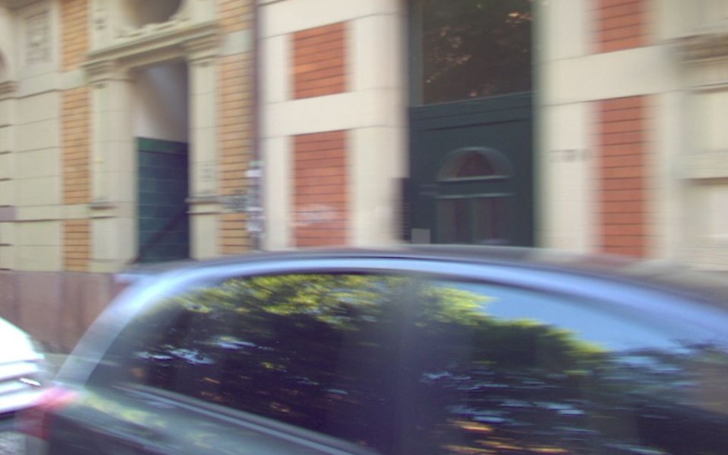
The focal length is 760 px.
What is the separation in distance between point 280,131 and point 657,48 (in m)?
3.02

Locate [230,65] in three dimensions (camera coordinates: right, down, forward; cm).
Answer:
(-130, -153, 730)

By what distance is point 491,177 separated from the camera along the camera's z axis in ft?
20.5

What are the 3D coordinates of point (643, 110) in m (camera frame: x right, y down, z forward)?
(1.79, -0.75, 5.47)

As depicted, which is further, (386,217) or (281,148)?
(281,148)

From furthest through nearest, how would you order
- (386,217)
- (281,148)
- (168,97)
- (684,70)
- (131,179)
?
1. (168,97)
2. (131,179)
3. (281,148)
4. (386,217)
5. (684,70)

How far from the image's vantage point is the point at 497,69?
447 inches

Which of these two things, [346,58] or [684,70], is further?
[346,58]

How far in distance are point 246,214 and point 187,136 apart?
2466mm

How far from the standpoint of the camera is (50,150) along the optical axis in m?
8.59

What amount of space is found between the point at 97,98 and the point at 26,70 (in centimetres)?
142

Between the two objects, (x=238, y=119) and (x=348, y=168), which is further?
(x=238, y=119)

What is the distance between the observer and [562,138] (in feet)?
18.9

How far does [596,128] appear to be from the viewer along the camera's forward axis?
18.4ft

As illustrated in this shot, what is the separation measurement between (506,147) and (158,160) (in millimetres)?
4284

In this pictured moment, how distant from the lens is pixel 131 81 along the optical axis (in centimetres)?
819

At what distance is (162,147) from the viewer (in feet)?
28.8

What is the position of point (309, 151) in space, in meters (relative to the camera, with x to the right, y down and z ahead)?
(-0.49, -0.65, 6.73)

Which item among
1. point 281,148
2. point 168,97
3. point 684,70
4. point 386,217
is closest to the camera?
point 684,70

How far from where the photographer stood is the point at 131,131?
8249 mm

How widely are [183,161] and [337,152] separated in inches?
126

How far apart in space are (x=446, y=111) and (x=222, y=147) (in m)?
2.23

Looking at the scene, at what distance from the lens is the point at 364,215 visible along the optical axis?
6.50 meters
